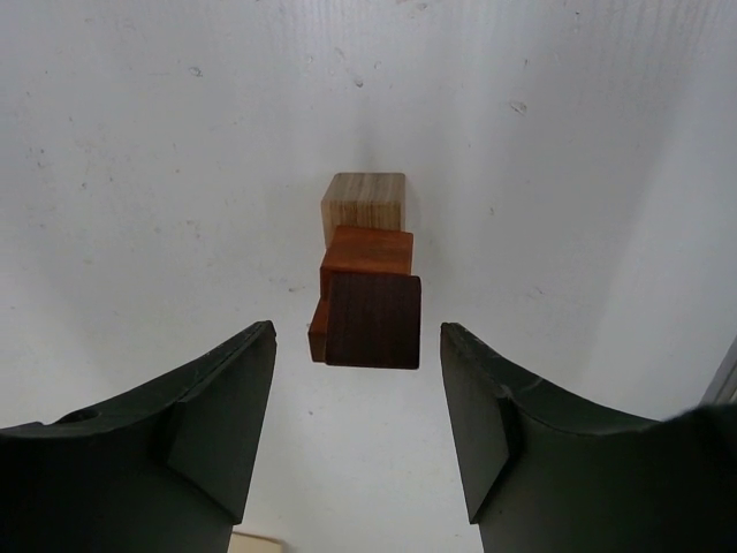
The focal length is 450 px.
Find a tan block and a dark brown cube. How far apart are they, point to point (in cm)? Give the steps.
Tan block: at (366, 201), depth ≈ 16.4 cm
Dark brown cube: at (374, 308), depth ≈ 14.6 cm
Gap across the image ≈ 3.8 cm
Depth gap = 16.4 − 14.6 = 1.8 cm
Total distance = √(gap across the image² + depth gap²) = √(3.8² + 1.8²) = 4.2 cm
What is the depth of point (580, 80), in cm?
15.9
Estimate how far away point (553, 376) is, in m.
0.241
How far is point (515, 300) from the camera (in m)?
0.215
